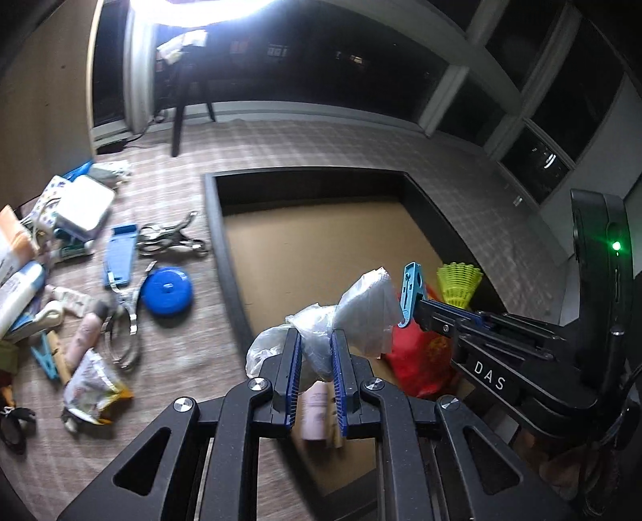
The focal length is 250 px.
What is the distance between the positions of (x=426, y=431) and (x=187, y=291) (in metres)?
0.208

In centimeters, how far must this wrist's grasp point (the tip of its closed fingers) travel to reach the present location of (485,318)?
11.8

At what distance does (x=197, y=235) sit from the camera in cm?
24.9

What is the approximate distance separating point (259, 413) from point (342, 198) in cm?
32.8

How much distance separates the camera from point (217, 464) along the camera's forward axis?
1.64 inches

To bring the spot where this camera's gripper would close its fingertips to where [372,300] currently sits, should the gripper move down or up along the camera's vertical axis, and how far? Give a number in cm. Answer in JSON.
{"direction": "up", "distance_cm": 2.0}

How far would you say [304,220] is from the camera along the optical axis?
0.992 feet

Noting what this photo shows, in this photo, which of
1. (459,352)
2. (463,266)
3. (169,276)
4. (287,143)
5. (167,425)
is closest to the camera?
(167,425)

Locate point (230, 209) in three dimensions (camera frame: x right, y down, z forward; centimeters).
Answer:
(-10.5, -7.5, 27.9)

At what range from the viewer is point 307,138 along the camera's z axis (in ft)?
1.445

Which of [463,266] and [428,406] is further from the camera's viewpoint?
[463,266]

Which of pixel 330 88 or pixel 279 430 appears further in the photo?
pixel 330 88

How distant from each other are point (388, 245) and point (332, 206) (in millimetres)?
93

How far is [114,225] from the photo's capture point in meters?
0.222

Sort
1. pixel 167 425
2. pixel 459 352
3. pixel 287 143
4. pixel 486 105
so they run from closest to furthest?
pixel 167 425, pixel 459 352, pixel 287 143, pixel 486 105

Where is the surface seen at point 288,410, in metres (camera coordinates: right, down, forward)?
(-0.009, 0.044, 0.069)

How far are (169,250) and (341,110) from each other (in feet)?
1.895

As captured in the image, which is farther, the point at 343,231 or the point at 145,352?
the point at 343,231

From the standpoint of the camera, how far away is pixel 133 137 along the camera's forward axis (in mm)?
319

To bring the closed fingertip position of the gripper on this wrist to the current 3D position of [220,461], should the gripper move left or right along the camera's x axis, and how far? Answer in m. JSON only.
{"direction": "left", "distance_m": 0.023}

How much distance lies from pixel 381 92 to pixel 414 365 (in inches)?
28.61

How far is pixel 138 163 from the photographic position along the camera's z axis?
0.286 metres

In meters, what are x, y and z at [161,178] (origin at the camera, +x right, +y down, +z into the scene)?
(-0.222, -0.132, 0.282)

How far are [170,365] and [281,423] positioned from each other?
16.0cm

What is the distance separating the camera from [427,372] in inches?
7.30

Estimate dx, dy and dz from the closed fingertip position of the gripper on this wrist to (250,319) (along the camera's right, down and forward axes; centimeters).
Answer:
(-6.0, 0.9, 8.4)

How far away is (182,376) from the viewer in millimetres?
170
